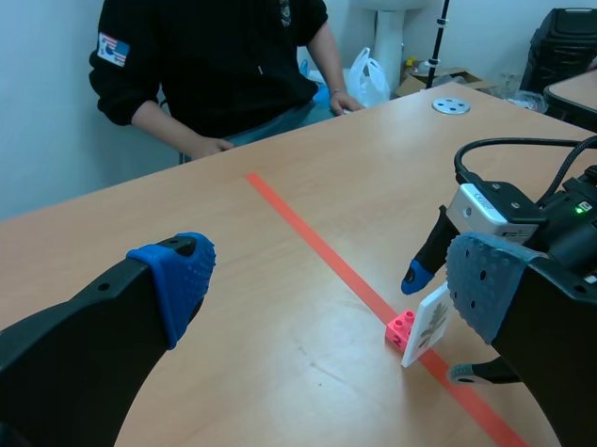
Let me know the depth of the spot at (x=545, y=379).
I'd say 3.5 in.
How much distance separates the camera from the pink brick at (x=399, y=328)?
That's 13.8 in.
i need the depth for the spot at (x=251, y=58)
Roughly 35.2 in from the viewpoint.
